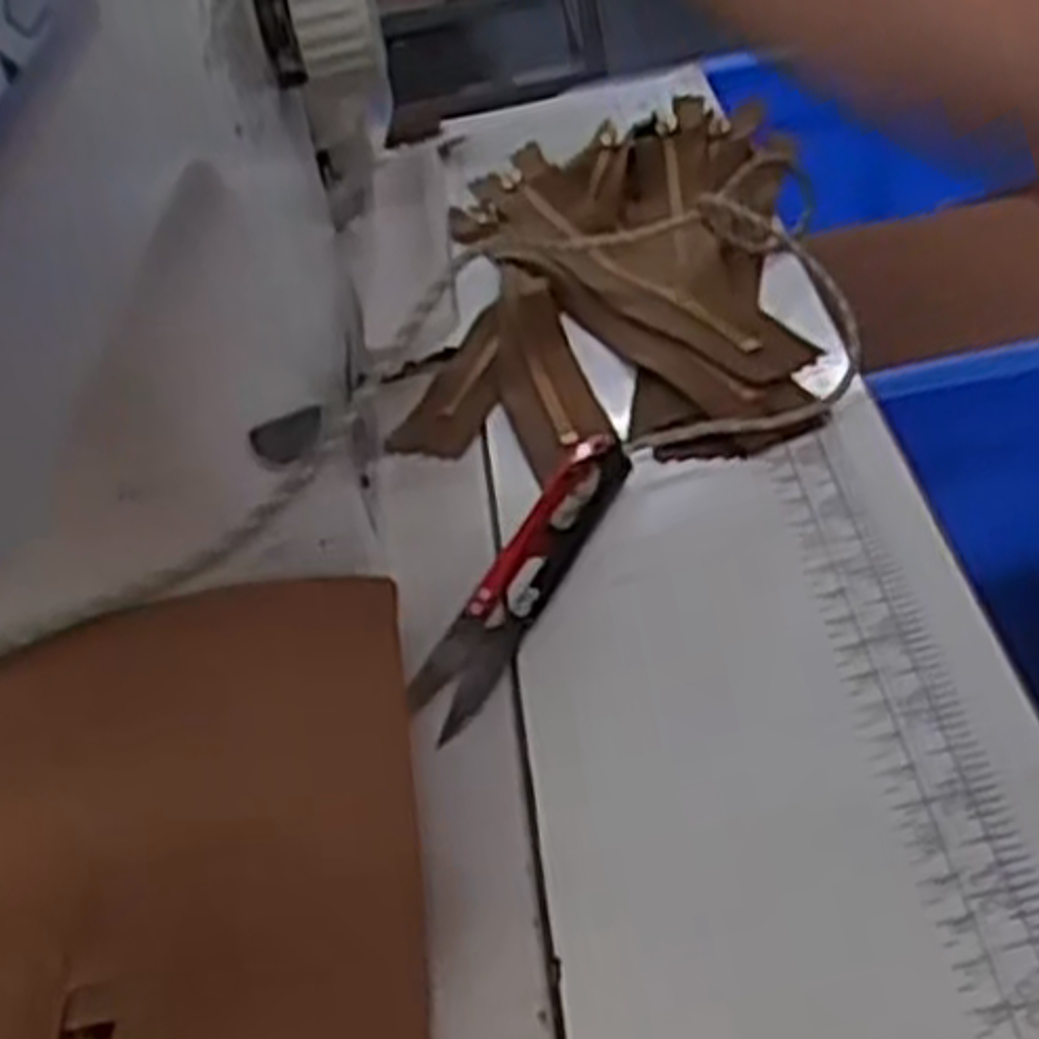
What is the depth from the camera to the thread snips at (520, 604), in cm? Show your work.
Opposite edges: (631, 461), (439, 740)
Real size parallel to the image plane ≈ 8.7 cm
Size in pixels = √((631 − 439)² + (740 − 461)²) = 339 px
Focal length ≈ 1510 px
Distance from the camera = focal length × real size ÷ size in pixels = 1510 × 8.7 ÷ 339 = 38.8 cm
